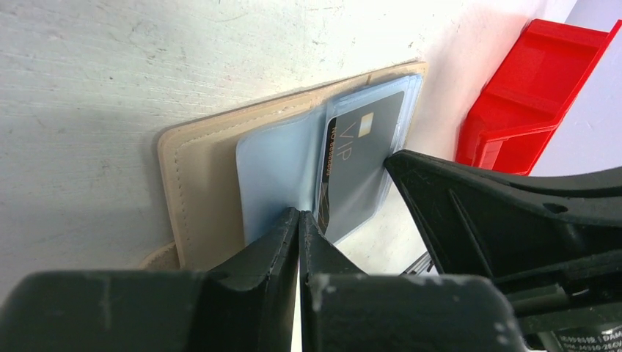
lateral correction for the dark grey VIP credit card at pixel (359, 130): right
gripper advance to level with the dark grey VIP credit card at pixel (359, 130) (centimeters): 3.3
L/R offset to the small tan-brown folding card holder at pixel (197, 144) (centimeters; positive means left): 2.7
